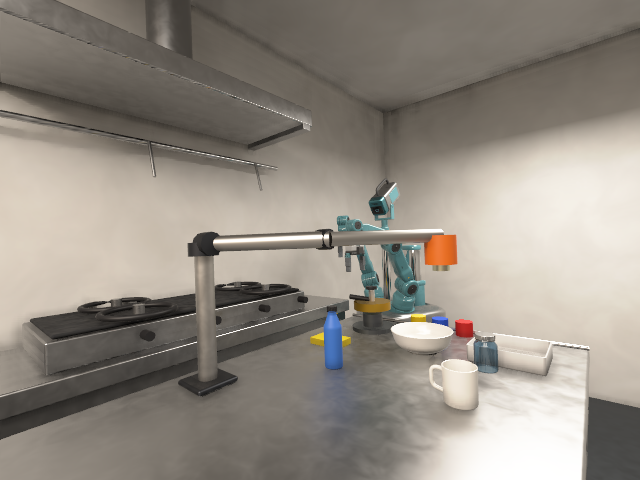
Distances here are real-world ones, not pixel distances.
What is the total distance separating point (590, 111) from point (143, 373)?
3.315 m

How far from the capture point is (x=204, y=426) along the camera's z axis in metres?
0.729

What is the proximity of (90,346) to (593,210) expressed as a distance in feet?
10.523

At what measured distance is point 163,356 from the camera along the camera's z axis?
1.160 meters

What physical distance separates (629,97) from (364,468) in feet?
10.154

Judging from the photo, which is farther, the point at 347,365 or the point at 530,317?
the point at 530,317

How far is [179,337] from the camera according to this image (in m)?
1.267

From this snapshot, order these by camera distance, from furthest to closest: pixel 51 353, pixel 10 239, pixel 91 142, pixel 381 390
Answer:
pixel 91 142, pixel 10 239, pixel 51 353, pixel 381 390

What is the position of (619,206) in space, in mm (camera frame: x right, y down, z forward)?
(2194, -245, 2327)

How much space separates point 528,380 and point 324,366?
1.953ft

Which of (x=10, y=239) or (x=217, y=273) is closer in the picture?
(x=10, y=239)

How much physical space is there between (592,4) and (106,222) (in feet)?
10.162

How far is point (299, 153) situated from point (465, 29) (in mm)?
1432

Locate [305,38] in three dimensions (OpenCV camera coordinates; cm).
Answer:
(-10.1, -140.7, 221.8)

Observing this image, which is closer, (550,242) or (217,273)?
(217,273)

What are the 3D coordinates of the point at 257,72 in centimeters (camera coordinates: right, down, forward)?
(-43.8, -117.5, 222.8)

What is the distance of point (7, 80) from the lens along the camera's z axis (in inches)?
48.78

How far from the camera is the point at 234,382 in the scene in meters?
0.958

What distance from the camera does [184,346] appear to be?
1220mm

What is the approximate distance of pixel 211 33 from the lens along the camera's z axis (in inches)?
77.30

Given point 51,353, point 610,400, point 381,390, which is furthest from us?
point 610,400

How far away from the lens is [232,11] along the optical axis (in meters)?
1.936

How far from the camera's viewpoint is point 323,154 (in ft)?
9.023
